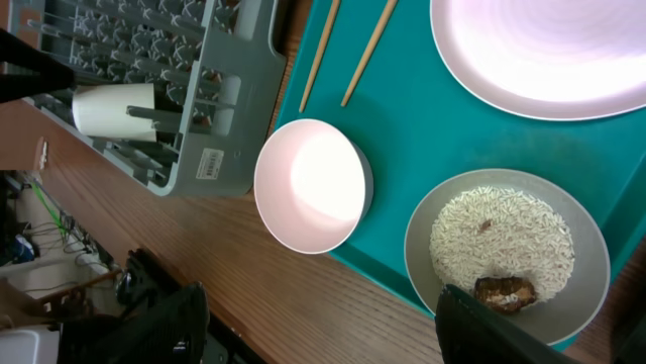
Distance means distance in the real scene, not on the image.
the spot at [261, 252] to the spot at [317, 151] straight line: 14cm.
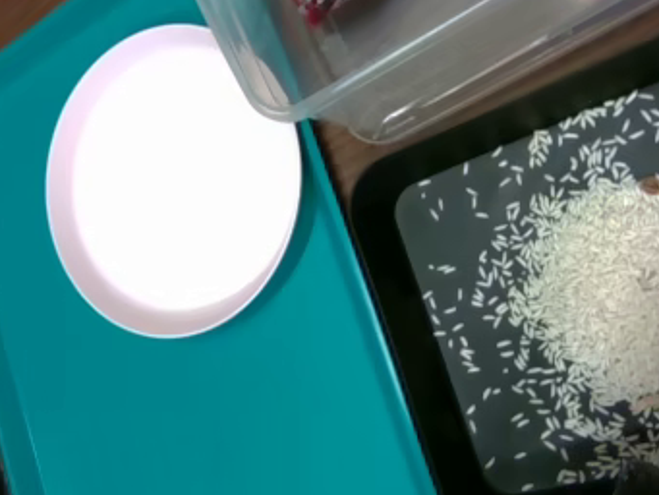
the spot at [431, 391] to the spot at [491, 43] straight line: 17cm.
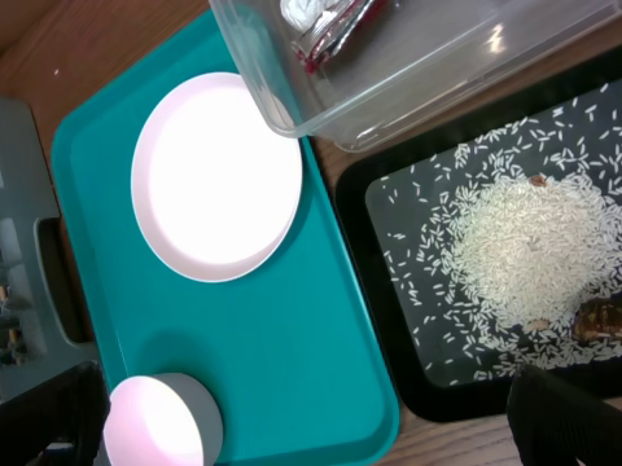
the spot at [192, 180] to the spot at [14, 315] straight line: 23cm.
